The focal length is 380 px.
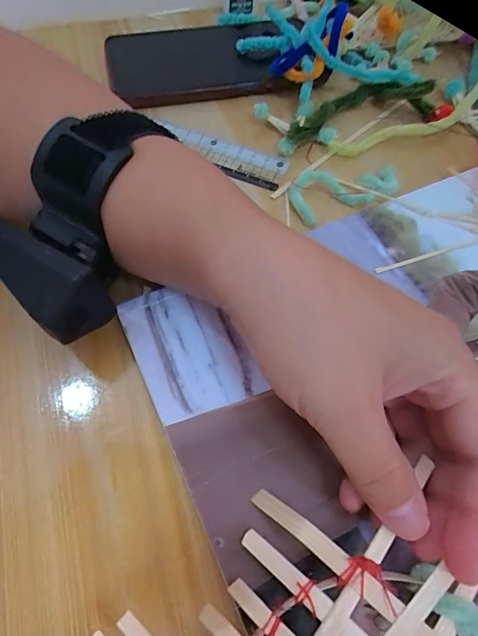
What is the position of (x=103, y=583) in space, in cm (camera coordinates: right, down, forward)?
(-5.4, 10.7, 15.3)

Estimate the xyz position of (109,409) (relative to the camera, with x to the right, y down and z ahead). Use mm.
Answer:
(-62, 44, 182)

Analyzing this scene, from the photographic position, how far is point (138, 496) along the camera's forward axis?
166mm

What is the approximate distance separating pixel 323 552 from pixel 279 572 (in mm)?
18

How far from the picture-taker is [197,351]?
0.627ft

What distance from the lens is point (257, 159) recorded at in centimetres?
26.0

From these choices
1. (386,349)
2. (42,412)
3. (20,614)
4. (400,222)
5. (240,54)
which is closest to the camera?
(386,349)

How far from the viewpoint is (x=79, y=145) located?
0.510ft

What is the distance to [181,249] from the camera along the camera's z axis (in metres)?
0.147

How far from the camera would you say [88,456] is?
0.172 meters

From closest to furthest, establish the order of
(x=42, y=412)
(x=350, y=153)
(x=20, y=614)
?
(x=20, y=614), (x=42, y=412), (x=350, y=153)

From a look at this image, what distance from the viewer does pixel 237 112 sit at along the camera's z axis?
0.293m

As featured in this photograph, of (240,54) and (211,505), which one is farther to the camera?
(240,54)

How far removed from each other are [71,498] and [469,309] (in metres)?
0.223

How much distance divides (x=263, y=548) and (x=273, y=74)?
30.8 cm

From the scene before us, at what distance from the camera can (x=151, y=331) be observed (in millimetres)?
193

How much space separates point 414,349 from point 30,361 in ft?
0.570

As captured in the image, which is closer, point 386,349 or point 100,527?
point 386,349

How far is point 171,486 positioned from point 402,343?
114 mm

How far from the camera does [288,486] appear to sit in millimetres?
167

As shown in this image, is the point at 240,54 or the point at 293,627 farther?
the point at 240,54

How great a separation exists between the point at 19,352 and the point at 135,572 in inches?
4.55

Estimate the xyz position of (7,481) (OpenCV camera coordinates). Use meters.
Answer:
(-0.102, 0.072, 0.167)
